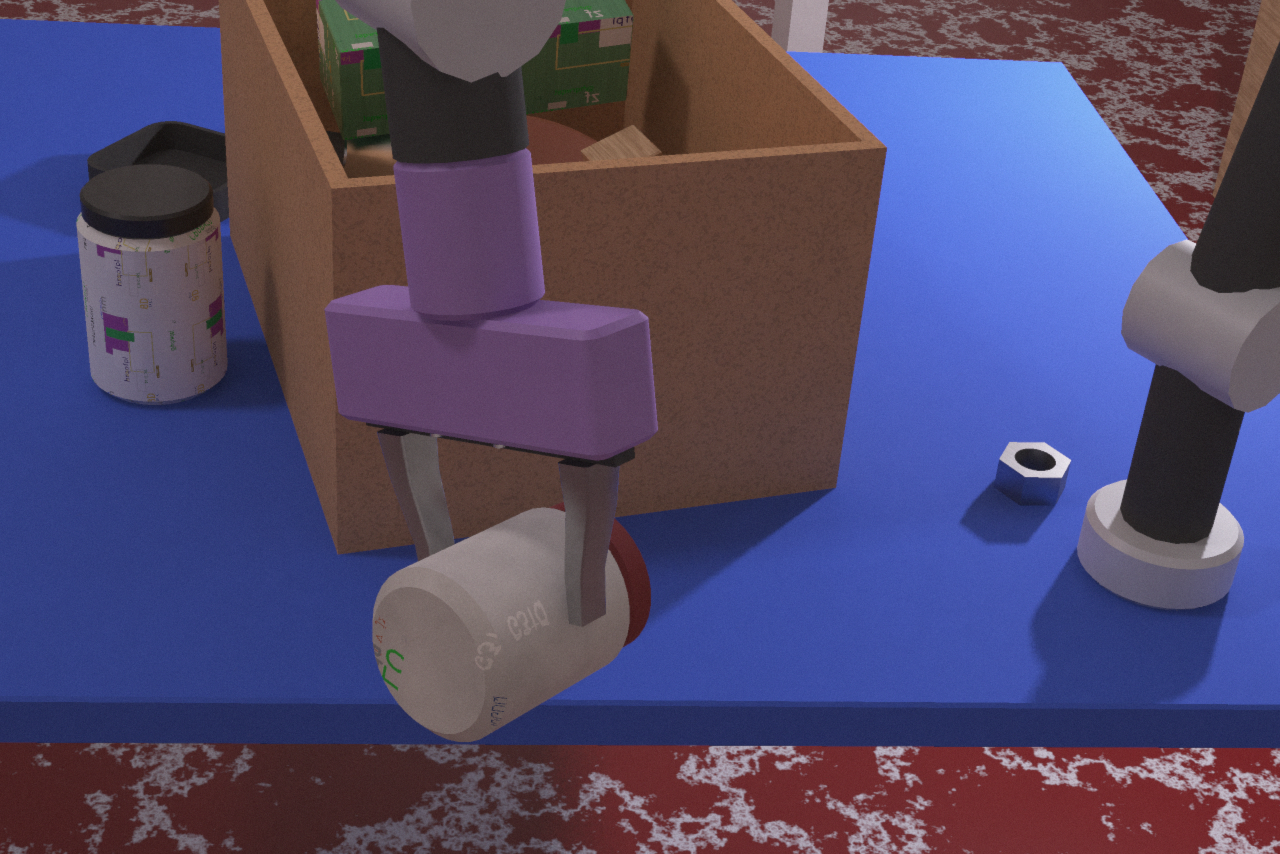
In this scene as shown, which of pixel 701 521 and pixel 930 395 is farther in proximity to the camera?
pixel 930 395

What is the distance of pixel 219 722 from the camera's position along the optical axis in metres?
0.94

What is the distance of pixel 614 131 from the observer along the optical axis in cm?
139.8

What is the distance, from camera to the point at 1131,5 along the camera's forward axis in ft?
13.31

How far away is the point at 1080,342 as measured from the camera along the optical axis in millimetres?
1307

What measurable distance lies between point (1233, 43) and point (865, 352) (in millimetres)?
2928

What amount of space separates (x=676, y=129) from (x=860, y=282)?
0.933ft

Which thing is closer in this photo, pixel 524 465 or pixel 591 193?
pixel 591 193

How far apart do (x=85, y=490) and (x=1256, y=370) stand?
0.64 m

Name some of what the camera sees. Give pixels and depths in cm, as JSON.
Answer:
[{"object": "nut", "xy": [1032, 473], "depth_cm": 111.9}]

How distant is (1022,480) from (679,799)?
33.10 inches

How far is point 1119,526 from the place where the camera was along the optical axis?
3.449ft

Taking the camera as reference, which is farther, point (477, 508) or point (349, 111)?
point (349, 111)

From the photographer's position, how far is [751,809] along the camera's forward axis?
1.86 m

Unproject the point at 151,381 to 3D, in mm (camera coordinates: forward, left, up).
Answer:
(1138, 295, 27)

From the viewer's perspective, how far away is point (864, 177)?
101.8 cm

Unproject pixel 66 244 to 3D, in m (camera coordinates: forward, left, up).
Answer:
(1.324, 0.403, 0.128)

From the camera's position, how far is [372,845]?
5.848 ft
